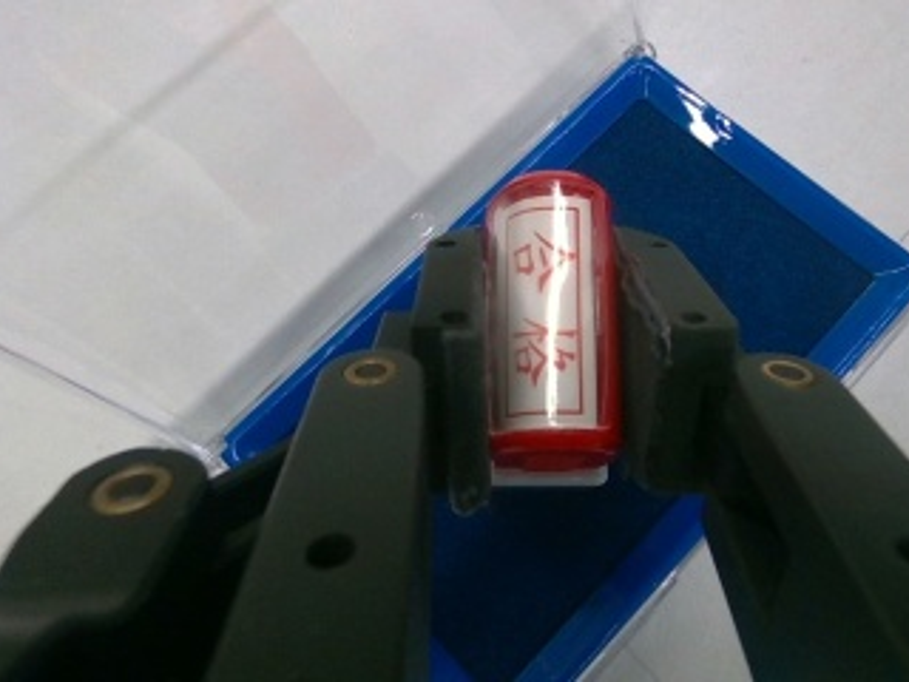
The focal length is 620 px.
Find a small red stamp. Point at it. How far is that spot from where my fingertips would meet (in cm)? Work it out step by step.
Where the fingertips would meet: pixel (530, 314), depth: about 10.8 cm
Small red stamp: pixel (552, 325), depth: about 10.0 cm
Forward = object depth - fingertip depth = 10.0 - 10.8 = -0.8 cm
Right of the fingertips: about 0.3 cm
Down from the fingertips: about 0.2 cm
Total distance = sqrt(forward^2 + right^2 + down^2) = sqrt((-0.8)^2 + 0.3^2 + 0.2^2) = 0.9 cm
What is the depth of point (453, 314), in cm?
8.8
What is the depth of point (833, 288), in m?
0.130
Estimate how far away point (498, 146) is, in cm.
16.0
